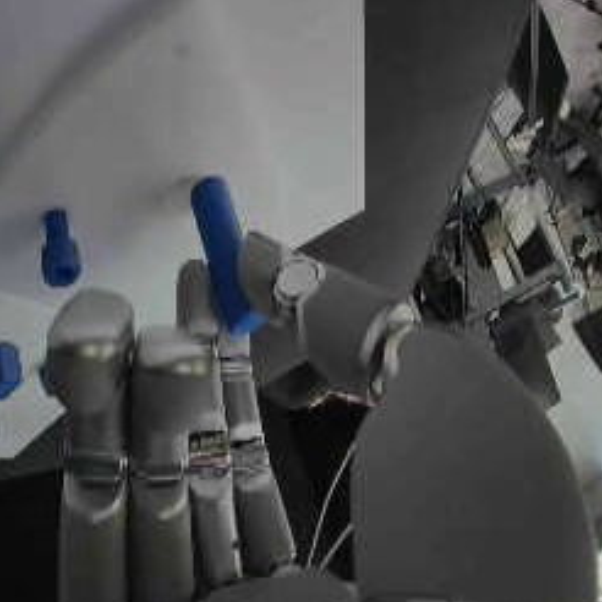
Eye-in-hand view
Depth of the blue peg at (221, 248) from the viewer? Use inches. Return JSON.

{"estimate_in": 4.6}

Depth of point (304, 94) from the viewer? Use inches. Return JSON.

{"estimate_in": 4.7}

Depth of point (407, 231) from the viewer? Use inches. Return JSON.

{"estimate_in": 11.6}

